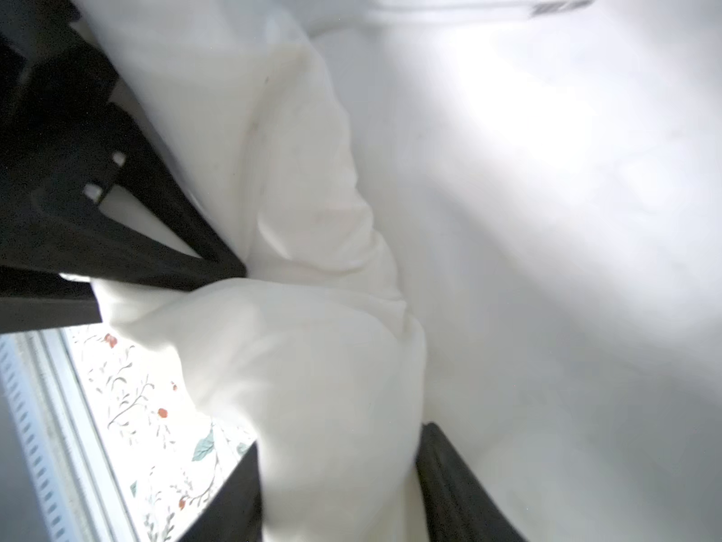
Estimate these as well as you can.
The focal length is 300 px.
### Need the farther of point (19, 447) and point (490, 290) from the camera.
As for point (19, 447) and point (490, 290), the farther away is point (19, 447).

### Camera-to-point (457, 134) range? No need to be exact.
From where the picture was taken, point (457, 134) is about 145 millimetres away.

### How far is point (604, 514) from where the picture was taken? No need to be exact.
The depth of point (604, 514) is 135 millimetres.

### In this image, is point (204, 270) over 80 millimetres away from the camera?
yes

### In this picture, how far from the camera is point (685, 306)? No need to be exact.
In this image, the depth of point (685, 306) is roughly 119 millimetres.

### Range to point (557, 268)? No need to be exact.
The camera sees point (557, 268) at a depth of 133 millimetres.

